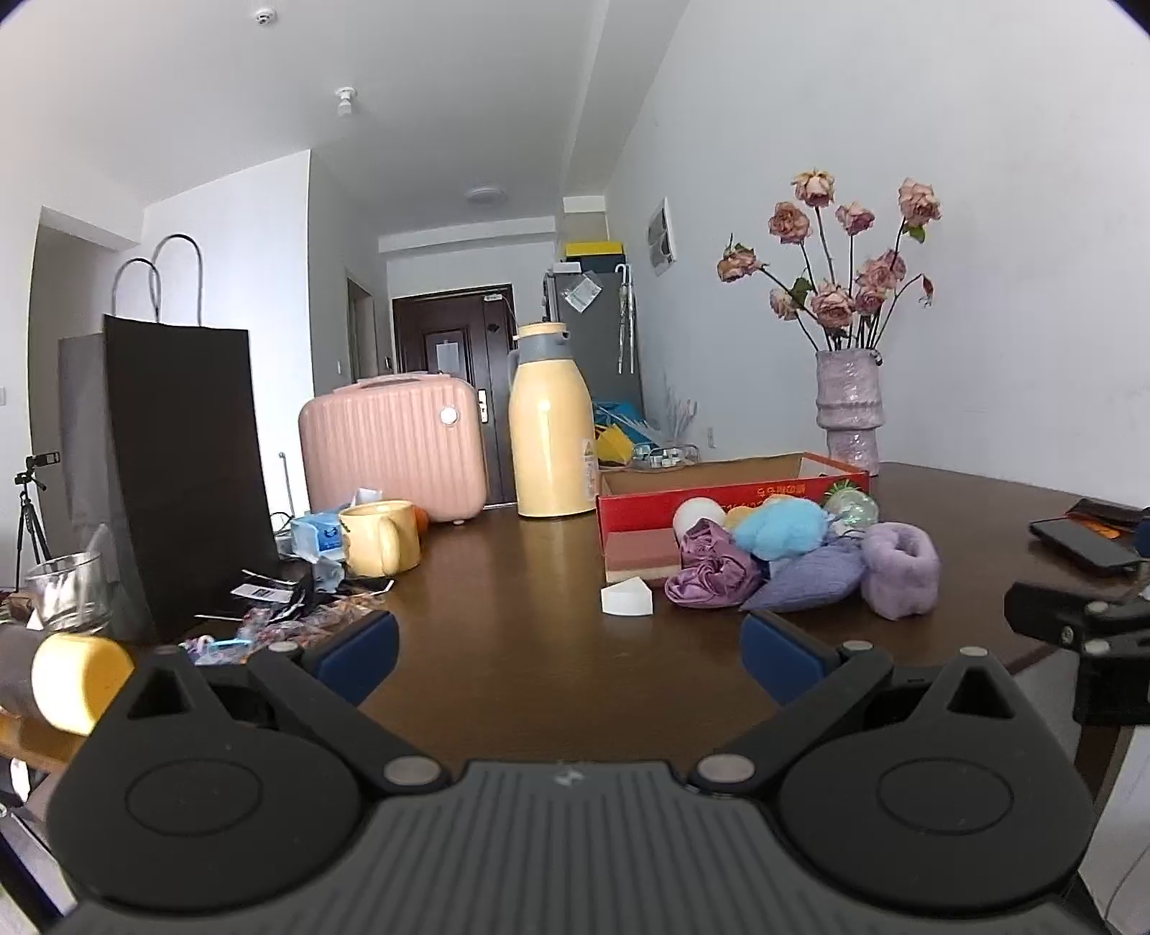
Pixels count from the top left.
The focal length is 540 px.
**Would a finger opening of 16 cm be too small for the purple satin cloth at [720, 576]?
[a] Yes
[b] No**
[b]

**the spot where the light blue plush at [784, 527] is: what camera-relative move (left/right, up/down, forward/back) gets the purple satin cloth at [720, 576] there?
[a] left: 5.9 cm, up: 3.6 cm, forward: 1.5 cm
[b] left: 5.9 cm, down: 3.6 cm, forward: 1.5 cm
[c] right: 5.9 cm, down: 3.6 cm, forward: 1.5 cm
[d] right: 5.9 cm, up: 3.6 cm, forward: 1.5 cm**
[d]

**Would you say the purple satin cloth at [720, 576] is farther from the viewer than the red cardboard box at [632, 498], or closer to the viewer?
[a] closer
[b] farther**
[a]

**In camera-relative terms, what left/right, up/down and forward/back movement carries the red cardboard box at [632, 498] to the position of the pink sponge block at [648, 553]?
[a] right: 0.5 cm, down: 4.9 cm, back: 9.5 cm
[b] right: 0.5 cm, up: 4.9 cm, back: 9.5 cm**
[a]

